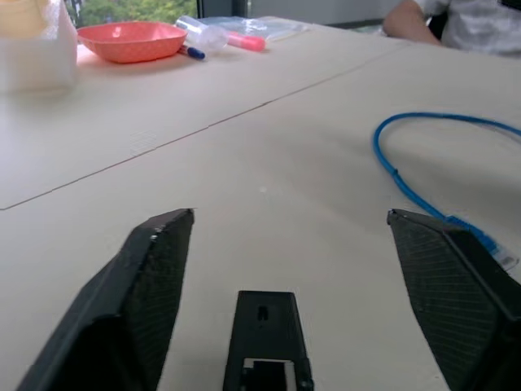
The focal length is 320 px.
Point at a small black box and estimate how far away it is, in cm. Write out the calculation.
Position in the image: (267, 341)
Edges: (230, 340), (304, 340)
Apparent span = 304 - 230 = 74 px
Actual span ~ 2.4 cm
Depth = focal length * actual span / apparent span = 320 * 2.4 / 74 = 10.4 cm
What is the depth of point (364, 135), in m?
0.301
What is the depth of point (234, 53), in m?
0.534
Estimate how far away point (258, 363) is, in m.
0.100
